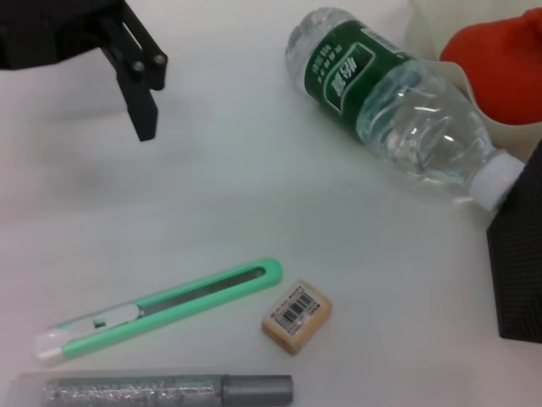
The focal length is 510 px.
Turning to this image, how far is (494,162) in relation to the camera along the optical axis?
0.966 feet

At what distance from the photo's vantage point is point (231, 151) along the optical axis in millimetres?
348

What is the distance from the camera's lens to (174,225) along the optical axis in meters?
0.31

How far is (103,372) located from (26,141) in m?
0.18

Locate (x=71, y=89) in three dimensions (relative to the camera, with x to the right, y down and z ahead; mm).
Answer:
(-151, -85, 381)

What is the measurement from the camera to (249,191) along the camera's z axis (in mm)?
326

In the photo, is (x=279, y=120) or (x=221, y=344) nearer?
(x=221, y=344)

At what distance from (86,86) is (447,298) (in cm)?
29.1

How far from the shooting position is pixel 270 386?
0.785ft

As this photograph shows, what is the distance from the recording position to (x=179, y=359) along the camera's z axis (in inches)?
10.09

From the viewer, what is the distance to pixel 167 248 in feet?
0.97

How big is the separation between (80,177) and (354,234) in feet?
0.58

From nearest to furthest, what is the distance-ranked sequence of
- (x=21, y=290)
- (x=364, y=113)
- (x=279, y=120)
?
(x=21, y=290) < (x=364, y=113) < (x=279, y=120)

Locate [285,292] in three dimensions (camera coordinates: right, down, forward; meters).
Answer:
(0.005, 0.048, 0.282)

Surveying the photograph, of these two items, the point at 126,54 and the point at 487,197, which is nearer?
the point at 126,54

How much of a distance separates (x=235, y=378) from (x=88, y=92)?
24.4cm

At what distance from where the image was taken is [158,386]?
0.783 ft

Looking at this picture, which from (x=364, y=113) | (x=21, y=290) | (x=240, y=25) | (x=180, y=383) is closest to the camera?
(x=180, y=383)

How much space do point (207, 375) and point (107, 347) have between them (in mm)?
54

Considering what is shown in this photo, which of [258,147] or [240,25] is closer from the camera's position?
[258,147]

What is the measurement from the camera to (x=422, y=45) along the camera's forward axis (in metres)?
0.36

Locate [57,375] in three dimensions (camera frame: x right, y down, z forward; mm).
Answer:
(-106, 82, 249)

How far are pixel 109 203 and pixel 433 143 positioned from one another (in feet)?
0.65
